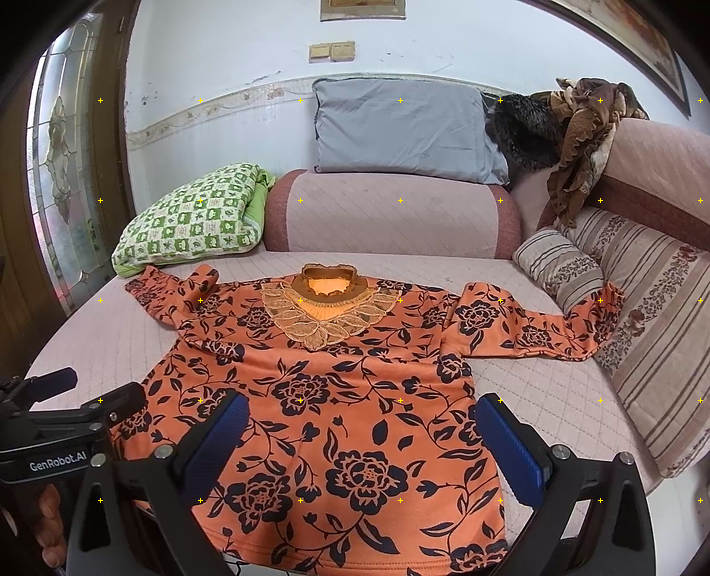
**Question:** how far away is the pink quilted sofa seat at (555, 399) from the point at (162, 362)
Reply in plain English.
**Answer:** In the real scene, the point at (162, 362) and the pink quilted sofa seat at (555, 399) are separated by 588 mm, point to point.

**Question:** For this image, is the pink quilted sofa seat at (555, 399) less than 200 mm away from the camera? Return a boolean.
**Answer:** false

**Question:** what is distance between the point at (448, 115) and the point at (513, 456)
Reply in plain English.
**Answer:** In the real scene, the point at (448, 115) and the point at (513, 456) are separated by 935 mm, point to point.

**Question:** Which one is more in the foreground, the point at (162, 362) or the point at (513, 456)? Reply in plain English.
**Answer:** Between the point at (162, 362) and the point at (513, 456), the one that comes first in depth is the point at (513, 456).

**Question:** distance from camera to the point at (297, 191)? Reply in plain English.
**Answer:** In this image, the depth of the point at (297, 191) is roughly 741 mm.

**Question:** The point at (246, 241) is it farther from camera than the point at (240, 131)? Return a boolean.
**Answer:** false

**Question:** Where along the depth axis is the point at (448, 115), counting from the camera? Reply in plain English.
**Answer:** From where the picture was taken, the point at (448, 115) is about 675 mm away.

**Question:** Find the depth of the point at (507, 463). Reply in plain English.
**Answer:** The distance from the camera to the point at (507, 463) is 77 mm.

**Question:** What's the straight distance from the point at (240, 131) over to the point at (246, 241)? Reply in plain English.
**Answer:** A straight line from the point at (240, 131) to the point at (246, 241) would be 581 mm long.

